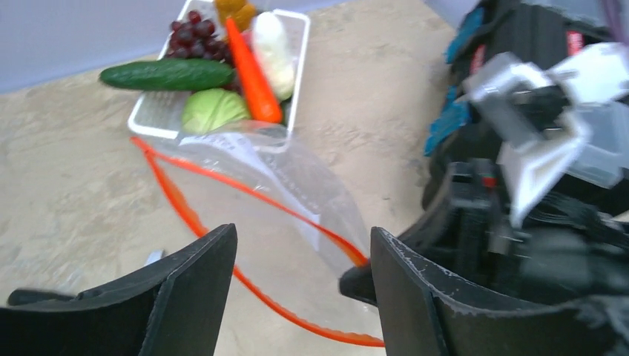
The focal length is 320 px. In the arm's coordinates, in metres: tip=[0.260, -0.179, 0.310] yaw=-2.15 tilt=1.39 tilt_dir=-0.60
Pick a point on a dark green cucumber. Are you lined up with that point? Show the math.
Dark green cucumber: pixel (169, 74)
Where the gripper would land if it went straight down: (282, 322)
Offset right in the image ≈ -0.168 m
Offset up in the image ≈ 0.277 m
Image right, in the arm's axes = (cos(yaw), sin(yaw)) = (cos(-2.15), sin(-2.15)) = (-0.547, -0.837)
Image up, in the arm's axes = (-sin(yaw), cos(yaw)) = (0.837, -0.547)
Move = offset right · image right + offset up · image up = -0.168 · (-0.547, -0.837) + 0.277 · (0.837, -0.547) = (0.324, -0.011) m
Goal = tip + move = (0.260, -0.179) + (0.324, -0.011) = (0.584, -0.190) m
Length of the move = √(0.324² + (-0.011)²) = 0.324 m
Lined up (within 0.02 m)? 0.324 ≥ 0.02, so no
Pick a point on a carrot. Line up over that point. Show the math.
Carrot: pixel (262, 104)
Where the gripper would land if it went straight down: (282, 322)
Offset right in the image ≈ -0.047 m
Offset up in the image ≈ 0.275 m
Image right, in the arm's axes = (cos(yaw), sin(yaw)) = (cos(-2.15), sin(-2.15)) = (-0.547, -0.837)
Image up, in the arm's axes = (-sin(yaw), cos(yaw)) = (0.837, -0.547)
Move = offset right · image right + offset up · image up = -0.047 · (-0.547, -0.837) + 0.275 · (0.837, -0.547) = (0.256, -0.111) m
Goal = tip + move = (0.260, -0.179) + (0.256, -0.111) = (0.516, -0.290) m
Length of the move = √(0.256² + (-0.111)²) = 0.279 m
Lined up to begin with (within 0.02 m)? 0.279 ≥ 0.02, so no
